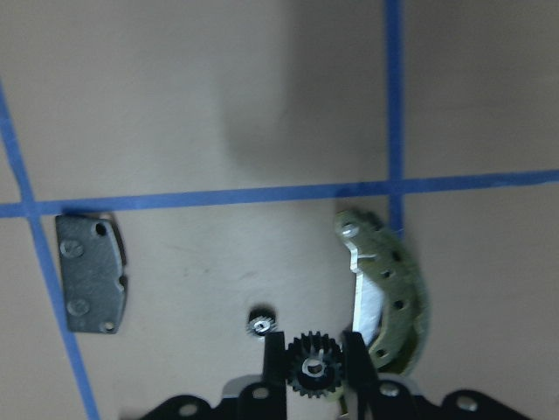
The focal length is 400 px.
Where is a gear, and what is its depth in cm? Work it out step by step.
Position in the image: (313, 353)
Endpoints: (287, 364), (341, 364)
Span in pixels = 341 - 287 = 54 px
Actual span ~ 1.8 cm
Distance from the camera = focal length * actual span / span in pixels = 400 * 1.8 / 54 = 13.3 cm
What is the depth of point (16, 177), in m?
0.261
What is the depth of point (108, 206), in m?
0.270
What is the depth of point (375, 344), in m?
0.291
